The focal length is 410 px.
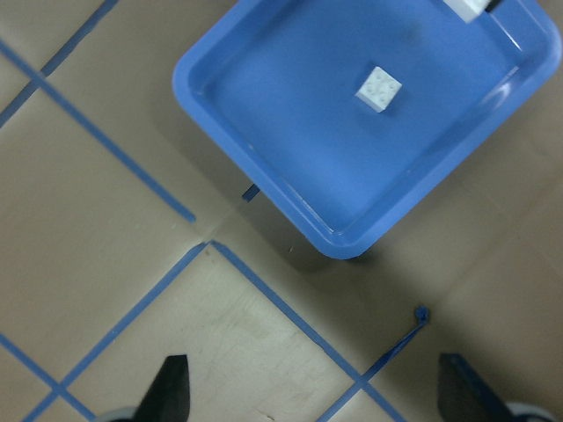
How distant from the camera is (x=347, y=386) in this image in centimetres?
47.2

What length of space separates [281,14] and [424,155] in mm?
214

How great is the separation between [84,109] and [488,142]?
443mm

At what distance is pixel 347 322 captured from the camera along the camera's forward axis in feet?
1.53

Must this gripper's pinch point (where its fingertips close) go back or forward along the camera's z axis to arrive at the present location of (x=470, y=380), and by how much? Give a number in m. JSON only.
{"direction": "back", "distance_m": 0.037}

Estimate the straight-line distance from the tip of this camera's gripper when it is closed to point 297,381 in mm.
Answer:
340

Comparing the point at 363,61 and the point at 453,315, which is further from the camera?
the point at 453,315

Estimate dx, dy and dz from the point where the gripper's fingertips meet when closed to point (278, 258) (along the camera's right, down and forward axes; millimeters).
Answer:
(-20, -5, 297)

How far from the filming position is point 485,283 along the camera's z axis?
1.529ft

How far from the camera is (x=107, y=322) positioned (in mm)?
458

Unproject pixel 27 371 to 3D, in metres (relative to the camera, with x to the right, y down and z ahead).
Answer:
(-0.293, 0.183, 0.460)

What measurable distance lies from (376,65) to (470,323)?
12.24 inches

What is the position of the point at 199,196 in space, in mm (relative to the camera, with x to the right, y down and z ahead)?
(-95, -15, 449)

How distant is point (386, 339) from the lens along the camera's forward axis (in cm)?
46.9

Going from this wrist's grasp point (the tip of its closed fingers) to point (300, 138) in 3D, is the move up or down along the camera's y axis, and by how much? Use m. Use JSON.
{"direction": "up", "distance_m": 0.137}

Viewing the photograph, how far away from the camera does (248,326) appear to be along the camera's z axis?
0.46m

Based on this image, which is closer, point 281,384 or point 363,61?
point 363,61

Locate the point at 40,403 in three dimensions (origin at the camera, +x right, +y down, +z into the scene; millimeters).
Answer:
(-280, 221, 463)

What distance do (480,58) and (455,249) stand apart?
0.695ft

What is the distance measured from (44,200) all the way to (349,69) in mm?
362

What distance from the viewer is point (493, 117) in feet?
1.36

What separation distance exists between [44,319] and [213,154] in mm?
266

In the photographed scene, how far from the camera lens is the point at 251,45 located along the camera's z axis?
0.42 meters

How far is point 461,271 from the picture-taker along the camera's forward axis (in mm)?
464
